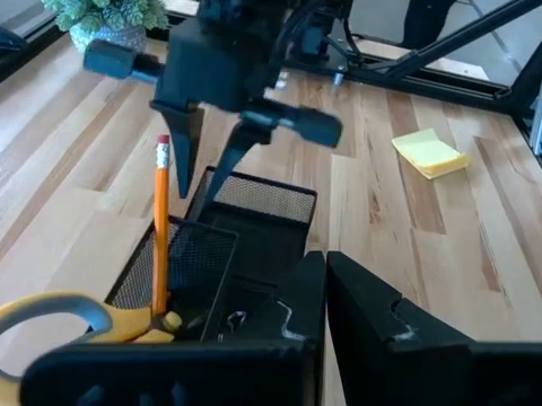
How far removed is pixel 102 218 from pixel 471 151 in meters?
0.48

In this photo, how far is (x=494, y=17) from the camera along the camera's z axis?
0.50 meters

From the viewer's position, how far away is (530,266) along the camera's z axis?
375mm

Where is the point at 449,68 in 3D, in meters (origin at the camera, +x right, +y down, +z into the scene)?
(0.344, -0.260, 0.677)

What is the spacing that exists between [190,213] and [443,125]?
0.41 m

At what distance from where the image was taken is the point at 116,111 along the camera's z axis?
46.3 cm

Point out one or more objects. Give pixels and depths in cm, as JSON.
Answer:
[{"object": "upright pencil", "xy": [160, 214], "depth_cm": 22.3}]

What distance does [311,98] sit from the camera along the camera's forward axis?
546mm

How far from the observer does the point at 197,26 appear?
0.25 m

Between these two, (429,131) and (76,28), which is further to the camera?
(429,131)

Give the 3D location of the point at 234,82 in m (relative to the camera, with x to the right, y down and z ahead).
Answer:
(-0.024, -0.081, 0.250)

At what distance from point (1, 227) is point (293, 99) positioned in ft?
1.24

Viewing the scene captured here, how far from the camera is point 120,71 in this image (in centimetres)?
28.9

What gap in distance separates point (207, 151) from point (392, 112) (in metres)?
0.30

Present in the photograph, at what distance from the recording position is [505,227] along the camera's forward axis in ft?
1.35

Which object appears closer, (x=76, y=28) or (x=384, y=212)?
(x=384, y=212)

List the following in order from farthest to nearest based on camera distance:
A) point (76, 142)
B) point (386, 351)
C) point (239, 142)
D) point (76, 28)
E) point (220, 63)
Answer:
point (76, 28) > point (76, 142) > point (239, 142) > point (220, 63) > point (386, 351)

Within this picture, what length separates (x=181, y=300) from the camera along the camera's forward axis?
0.29 metres
